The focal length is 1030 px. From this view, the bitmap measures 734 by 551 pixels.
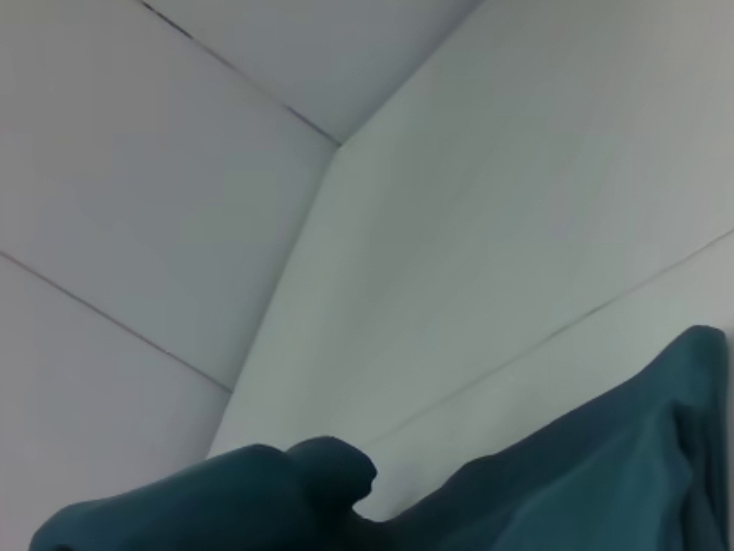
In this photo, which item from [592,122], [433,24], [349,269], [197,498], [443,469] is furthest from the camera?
[433,24]

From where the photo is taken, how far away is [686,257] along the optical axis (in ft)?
1.65

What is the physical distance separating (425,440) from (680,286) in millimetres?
201

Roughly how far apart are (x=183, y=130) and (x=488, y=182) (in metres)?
0.53

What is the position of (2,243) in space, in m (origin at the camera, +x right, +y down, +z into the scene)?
(-0.369, -0.032, 1.050)

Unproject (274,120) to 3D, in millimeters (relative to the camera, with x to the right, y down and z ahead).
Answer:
(-115, -193, 1302)

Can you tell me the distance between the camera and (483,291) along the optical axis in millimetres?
687

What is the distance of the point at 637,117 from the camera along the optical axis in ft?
2.10

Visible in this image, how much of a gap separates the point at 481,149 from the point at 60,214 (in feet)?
1.58

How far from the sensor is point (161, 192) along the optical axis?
1175 mm

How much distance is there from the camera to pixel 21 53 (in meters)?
1.13

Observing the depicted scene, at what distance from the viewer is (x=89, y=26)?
3.911ft

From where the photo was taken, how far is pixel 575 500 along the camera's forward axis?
0.42m

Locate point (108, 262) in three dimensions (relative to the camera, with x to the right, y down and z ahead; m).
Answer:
(-0.277, -0.014, 1.107)

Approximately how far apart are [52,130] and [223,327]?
0.920 ft

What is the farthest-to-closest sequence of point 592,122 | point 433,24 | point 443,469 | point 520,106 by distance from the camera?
1. point 433,24
2. point 520,106
3. point 592,122
4. point 443,469

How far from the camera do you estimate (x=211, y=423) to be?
1.10 meters

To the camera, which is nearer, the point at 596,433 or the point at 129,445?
the point at 596,433

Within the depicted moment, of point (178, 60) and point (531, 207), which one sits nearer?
point (531, 207)

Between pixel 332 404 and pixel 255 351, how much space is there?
1.056 feet

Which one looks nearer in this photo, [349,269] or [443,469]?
[443,469]

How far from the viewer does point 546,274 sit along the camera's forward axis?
619 millimetres

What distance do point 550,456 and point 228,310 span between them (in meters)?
0.73
